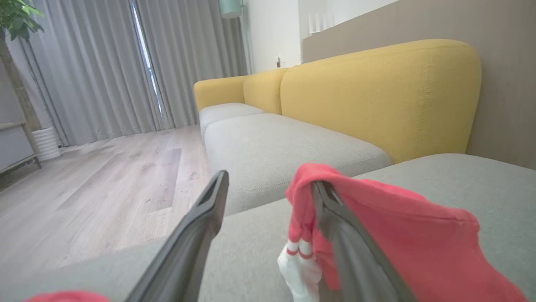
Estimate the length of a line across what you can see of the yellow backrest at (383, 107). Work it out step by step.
Actual size ≈ 42.1 cm
Opposite edges: (375, 49), (391, 158)
Size in the image = sqrt((391 - 375)^2 + (158 - 49)^2) = 110 px
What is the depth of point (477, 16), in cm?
63.7
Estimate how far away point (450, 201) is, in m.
0.33
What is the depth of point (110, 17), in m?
2.63
